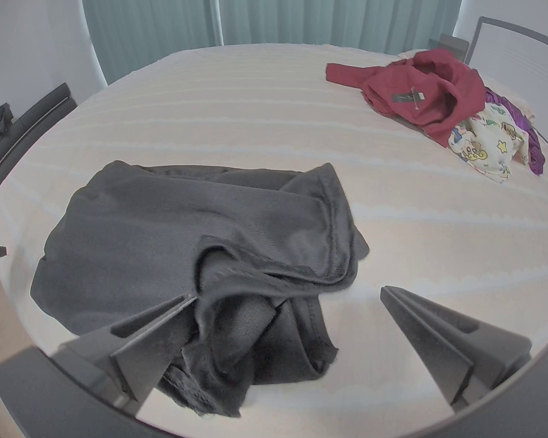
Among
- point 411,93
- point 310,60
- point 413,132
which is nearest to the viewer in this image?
point 411,93

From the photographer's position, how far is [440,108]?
7.74 inches

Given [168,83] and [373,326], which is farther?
[168,83]

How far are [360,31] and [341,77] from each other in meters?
1.214

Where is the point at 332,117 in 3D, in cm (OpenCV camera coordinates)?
(9.5, -16.6, 27.2)

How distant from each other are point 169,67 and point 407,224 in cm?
101.9

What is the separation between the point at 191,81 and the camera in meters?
0.440

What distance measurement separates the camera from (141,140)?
27.0 centimetres

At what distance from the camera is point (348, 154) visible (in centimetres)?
21.7

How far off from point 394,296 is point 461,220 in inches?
6.75

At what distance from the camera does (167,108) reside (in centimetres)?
33.6

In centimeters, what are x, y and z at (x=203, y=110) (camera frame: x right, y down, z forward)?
(-13.7, -20.0, 31.1)

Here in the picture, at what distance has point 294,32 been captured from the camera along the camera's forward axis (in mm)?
975

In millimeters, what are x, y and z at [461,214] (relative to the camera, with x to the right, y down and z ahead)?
(213, 1, 157)

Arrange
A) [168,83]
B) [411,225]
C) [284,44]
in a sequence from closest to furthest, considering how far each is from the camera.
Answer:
1. [411,225]
2. [168,83]
3. [284,44]

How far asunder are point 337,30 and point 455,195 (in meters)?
1.512

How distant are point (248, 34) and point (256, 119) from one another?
4.732 feet

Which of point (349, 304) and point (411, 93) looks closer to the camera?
point (349, 304)

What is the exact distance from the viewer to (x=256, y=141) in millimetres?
240

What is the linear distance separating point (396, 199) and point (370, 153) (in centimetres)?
7.8

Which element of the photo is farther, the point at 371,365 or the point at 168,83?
the point at 168,83

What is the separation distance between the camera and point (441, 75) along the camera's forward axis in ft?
0.724

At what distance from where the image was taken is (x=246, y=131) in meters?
0.256
